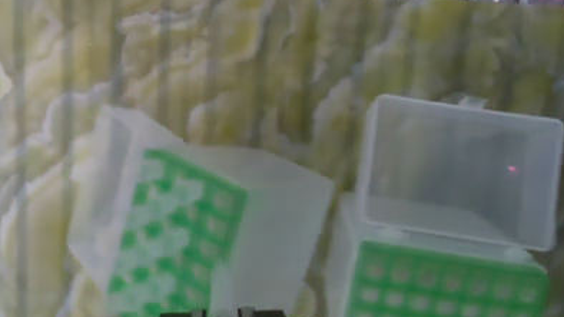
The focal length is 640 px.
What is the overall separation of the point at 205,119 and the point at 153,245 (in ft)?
0.486

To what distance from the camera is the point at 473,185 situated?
55.6 cm

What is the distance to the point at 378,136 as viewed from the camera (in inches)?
21.40

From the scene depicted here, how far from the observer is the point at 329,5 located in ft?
1.701

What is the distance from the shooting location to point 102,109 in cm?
53.0

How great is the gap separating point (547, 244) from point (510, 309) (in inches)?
1.91

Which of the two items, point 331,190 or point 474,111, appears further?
point 331,190

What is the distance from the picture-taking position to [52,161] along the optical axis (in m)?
0.539

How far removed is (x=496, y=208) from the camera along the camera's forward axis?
1.835ft

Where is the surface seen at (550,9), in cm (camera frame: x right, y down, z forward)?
(21.1, -11.8, 52.7)

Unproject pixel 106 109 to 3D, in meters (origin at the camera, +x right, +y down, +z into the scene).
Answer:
(-0.147, -0.041, 0.531)

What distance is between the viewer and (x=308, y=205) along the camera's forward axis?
0.498m

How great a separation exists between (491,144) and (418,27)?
0.114 metres

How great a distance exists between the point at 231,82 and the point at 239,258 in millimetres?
169

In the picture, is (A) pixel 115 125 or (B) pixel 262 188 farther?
(A) pixel 115 125

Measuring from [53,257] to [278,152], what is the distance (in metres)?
0.219

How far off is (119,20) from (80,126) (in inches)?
3.74

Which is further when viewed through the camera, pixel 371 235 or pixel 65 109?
pixel 65 109

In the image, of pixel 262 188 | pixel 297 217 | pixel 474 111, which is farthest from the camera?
pixel 297 217

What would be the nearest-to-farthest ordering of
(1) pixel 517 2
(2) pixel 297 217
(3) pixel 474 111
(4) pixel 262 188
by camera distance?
(4) pixel 262 188, (3) pixel 474 111, (2) pixel 297 217, (1) pixel 517 2

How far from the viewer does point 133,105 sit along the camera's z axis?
20.89 inches

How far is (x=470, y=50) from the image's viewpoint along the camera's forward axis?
20.93 inches

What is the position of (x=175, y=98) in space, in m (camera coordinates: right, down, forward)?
(-0.089, -0.050, 0.531)
